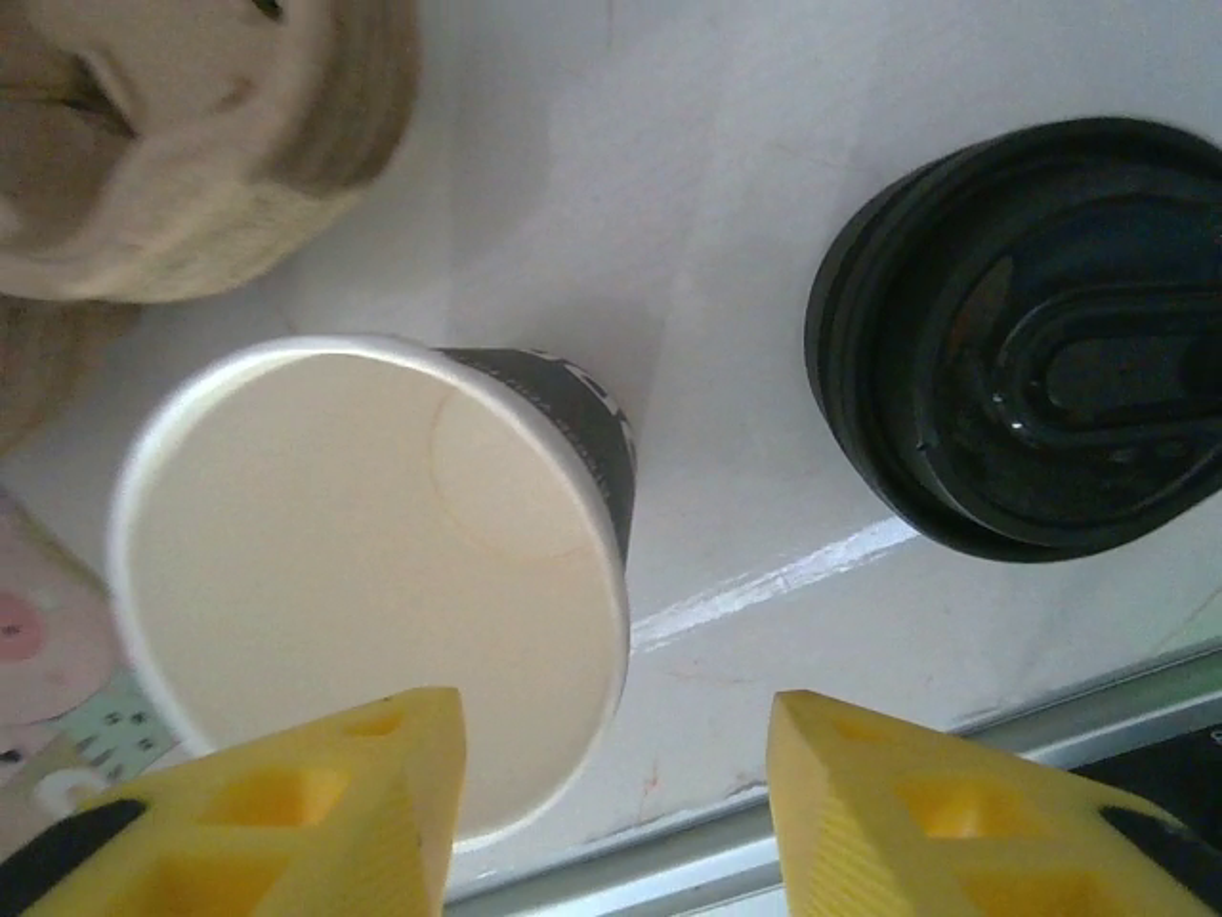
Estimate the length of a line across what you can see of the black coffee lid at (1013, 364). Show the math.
True span ~ 8.5 cm
Endpoints: (1013, 134), (1013, 560)
Span in the image = 560 - 134 = 426 px
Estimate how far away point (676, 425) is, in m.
0.21
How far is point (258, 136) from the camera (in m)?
0.13
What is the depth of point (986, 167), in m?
0.14
